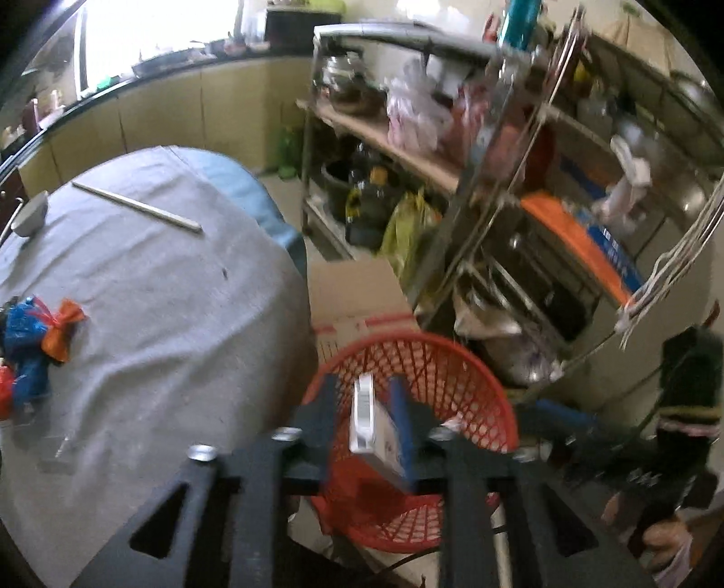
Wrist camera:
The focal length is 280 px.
Does the spot at (354, 304) appear closer to the camera than the spot at (256, 430) in this picture? -> no
Does the spot at (480, 451) appear closer to the camera than the spot at (445, 398) in this picture? -> yes
Does the spot at (489, 281) appear closer to the camera than the spot at (223, 221) in this picture? -> no
What's the distance from my viewpoint to the spot at (151, 359)? Reply in plain English. -> It's about 18.8cm away.
